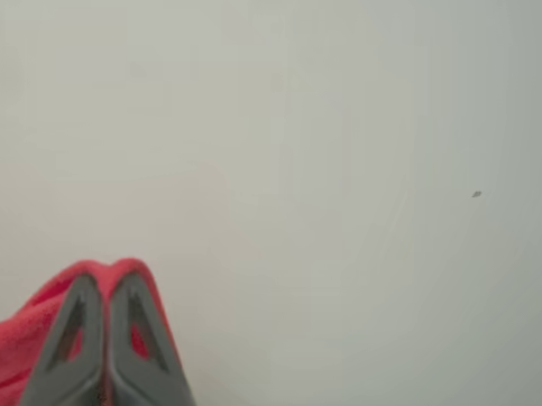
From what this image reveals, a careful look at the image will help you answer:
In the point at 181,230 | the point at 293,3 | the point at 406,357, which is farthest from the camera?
the point at 406,357

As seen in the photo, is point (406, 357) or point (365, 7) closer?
point (365, 7)

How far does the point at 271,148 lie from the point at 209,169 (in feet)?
0.178

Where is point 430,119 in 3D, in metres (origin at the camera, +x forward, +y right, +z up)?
(0.485, 0.119, 0.063)

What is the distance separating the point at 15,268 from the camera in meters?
0.505

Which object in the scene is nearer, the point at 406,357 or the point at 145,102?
the point at 145,102

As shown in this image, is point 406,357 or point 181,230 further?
point 406,357

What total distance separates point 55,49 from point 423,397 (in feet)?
1.555

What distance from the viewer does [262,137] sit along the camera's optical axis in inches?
19.04

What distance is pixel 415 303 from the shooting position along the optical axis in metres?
0.541

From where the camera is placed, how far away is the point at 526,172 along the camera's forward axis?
1.655 feet

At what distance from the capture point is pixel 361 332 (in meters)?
0.547

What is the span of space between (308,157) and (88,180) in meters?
0.192

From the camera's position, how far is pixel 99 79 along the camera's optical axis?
0.459 m

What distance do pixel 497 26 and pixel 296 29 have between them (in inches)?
5.56

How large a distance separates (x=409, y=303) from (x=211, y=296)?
0.585 ft

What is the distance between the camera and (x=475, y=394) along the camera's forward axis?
575mm

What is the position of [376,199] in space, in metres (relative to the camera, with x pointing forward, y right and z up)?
(0.506, 0.085, 0.002)

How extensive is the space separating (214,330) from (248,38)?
26.6cm

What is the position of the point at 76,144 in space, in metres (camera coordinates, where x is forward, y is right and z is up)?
(0.474, -0.169, 0.055)

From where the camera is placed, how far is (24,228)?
0.493 metres

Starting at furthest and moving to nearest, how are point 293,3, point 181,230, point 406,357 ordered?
point 406,357 > point 181,230 > point 293,3

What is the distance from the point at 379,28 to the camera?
1.505 feet
